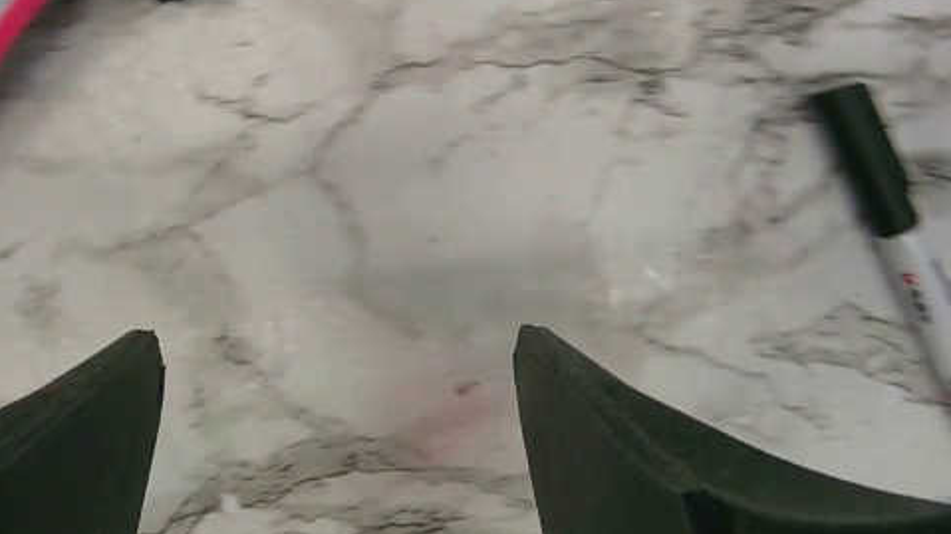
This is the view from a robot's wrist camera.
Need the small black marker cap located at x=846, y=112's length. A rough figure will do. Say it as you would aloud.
Forty millimetres
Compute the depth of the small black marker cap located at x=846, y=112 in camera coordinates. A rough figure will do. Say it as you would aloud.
One hundred ninety-three millimetres
